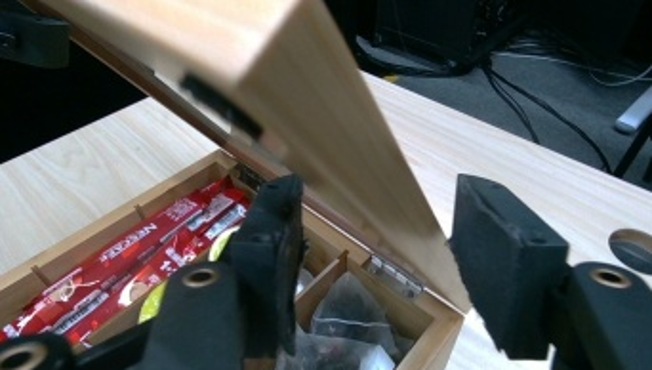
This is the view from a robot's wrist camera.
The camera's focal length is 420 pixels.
Would you say point (313, 227) or point (614, 6) is farther from the camera?
point (614, 6)
Depth-wise, which is further back, point (103, 334) or point (119, 201)?
point (119, 201)
What's the depth to point (149, 243)?
270 mm
I want to know how far point (508, 128) is from point (273, 237).
1596 mm
Quick one: depth of point (273, 237)?
71 mm
Depth of point (508, 128) from the viewer?
1499 mm
